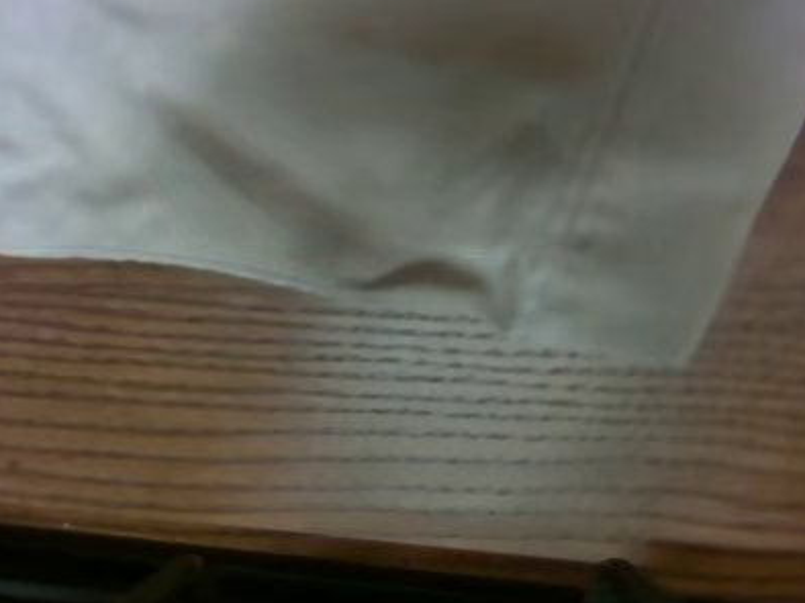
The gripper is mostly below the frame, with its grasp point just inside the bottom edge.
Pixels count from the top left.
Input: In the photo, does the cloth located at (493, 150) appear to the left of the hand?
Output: No.
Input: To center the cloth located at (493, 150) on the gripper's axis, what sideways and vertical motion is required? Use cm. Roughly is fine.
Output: Right: 2 cm / up: 5 cm.
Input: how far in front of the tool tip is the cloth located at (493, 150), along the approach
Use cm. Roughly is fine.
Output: Roughly 5 cm.
